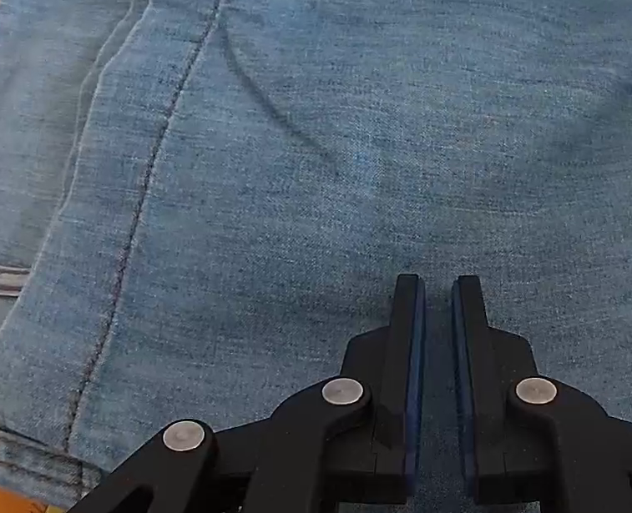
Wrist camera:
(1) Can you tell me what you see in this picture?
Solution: My black gripper's two jaws are over a piece of blue denim clothing with stitched seams, and a bit of something orange shows at the bottom left corner.
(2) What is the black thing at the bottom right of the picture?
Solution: My two-jawed gripper
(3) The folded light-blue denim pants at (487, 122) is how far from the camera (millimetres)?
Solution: ~136 mm
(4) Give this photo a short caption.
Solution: Gripper over blue denim
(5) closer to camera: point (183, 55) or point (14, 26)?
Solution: Point (183, 55)
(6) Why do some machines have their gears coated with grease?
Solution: Grease reduces friction and wear between the moving teeth.
